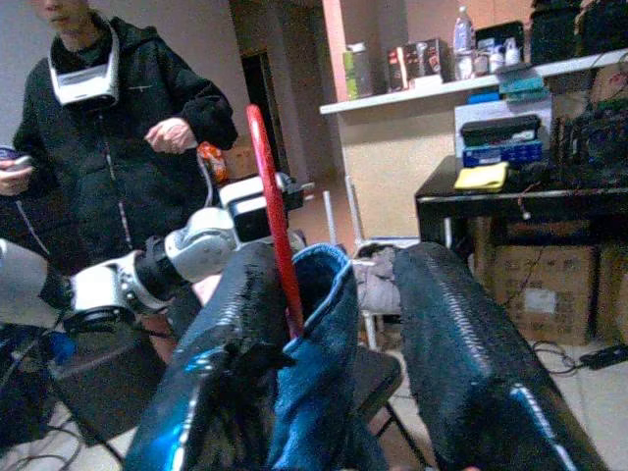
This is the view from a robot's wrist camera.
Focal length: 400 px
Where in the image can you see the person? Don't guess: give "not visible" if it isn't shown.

(97, 147)

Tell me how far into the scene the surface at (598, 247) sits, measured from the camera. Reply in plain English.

Maybe 124.1 centimeters.

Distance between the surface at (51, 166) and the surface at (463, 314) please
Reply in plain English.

Close to 130.5 centimeters.

